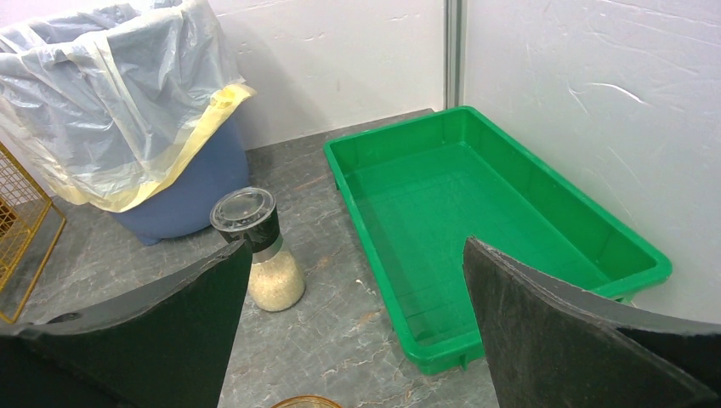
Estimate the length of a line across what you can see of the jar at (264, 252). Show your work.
True size ≈ 14.0 cm
Edges: (233, 192), (293, 305)
Apparent size = √((293 - 233)² + (305 - 192)²) = 128 px
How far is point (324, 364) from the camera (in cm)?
35.6
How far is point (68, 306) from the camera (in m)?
0.461
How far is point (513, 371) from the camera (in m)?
0.102
